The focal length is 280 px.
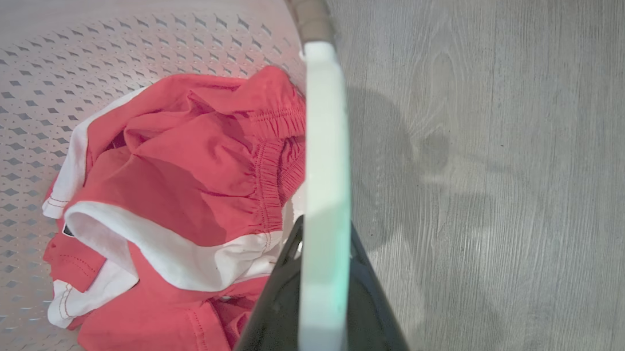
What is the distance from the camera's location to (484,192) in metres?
0.404

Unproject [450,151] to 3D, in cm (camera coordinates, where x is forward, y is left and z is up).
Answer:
(41.9, -20.8, 3.6)

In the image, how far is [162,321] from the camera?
17.1 centimetres

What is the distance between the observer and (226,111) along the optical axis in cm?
18.0

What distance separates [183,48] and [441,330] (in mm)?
465

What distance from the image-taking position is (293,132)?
0.179 meters

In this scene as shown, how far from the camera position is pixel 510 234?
15.45 inches

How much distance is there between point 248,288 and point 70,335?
13.2 cm

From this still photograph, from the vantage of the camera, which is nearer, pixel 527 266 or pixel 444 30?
pixel 527 266

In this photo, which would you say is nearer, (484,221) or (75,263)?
(75,263)

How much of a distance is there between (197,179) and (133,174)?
35 mm

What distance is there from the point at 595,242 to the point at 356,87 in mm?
410

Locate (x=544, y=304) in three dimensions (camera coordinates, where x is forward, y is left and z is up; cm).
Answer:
(37.6, -32.4, -18.1)

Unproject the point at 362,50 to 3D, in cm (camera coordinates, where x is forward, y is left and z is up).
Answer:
(46.2, -8.2, 20.7)

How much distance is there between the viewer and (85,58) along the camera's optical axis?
19.4 cm

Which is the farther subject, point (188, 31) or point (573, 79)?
point (573, 79)

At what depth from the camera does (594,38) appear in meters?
0.386

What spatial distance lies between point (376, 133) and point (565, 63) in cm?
29.4

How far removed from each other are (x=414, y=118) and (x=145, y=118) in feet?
1.209

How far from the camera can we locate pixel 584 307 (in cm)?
36.4

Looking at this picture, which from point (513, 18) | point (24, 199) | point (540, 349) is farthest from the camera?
point (513, 18)

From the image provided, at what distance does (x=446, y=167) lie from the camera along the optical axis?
0.419m

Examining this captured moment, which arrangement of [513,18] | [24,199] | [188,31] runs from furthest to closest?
[513,18] > [24,199] > [188,31]
